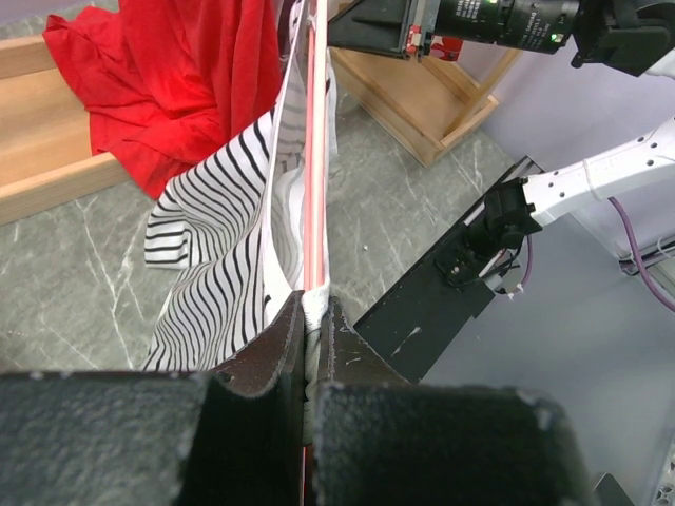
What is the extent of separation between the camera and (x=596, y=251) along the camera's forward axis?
2.690ft

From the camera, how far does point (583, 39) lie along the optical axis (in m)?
0.336

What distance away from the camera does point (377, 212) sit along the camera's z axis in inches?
27.41

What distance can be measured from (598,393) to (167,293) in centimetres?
69.0

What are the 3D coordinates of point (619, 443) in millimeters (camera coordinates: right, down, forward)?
(449, 297, 646)

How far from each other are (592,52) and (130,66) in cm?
60.3

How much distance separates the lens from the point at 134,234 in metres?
0.554

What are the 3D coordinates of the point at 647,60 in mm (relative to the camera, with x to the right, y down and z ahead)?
(255, -160, 336)

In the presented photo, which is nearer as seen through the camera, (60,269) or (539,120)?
(60,269)

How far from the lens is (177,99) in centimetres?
61.1

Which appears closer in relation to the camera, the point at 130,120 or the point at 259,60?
the point at 259,60

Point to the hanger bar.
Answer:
(314, 158)

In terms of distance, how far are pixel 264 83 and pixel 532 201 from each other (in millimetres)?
393

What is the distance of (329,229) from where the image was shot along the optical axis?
0.653 metres

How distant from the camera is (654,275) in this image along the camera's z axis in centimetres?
83.5

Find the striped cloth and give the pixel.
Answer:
(211, 264)

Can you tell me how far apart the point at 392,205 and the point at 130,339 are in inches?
17.76

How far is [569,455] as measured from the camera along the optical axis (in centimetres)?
3.1

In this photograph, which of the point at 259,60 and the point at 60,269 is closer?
the point at 259,60
